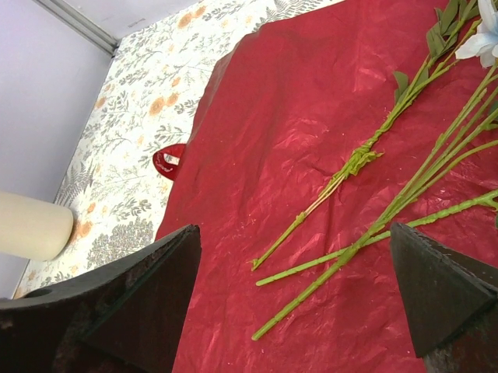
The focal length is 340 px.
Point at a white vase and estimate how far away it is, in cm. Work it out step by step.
Location: (19, 225)
Endpoints: (7, 253), (20, 196)
Size in the image = sqrt((20 - 7)**2 + (253 - 196)**2) = 58 px
Real size ~ 9.1 cm
Distance = focal length * real size / size in the image = 340 * 9.1 / 58 = 53.3 cm
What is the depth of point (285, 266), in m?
0.338
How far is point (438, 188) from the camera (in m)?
0.289
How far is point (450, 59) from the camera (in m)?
0.327
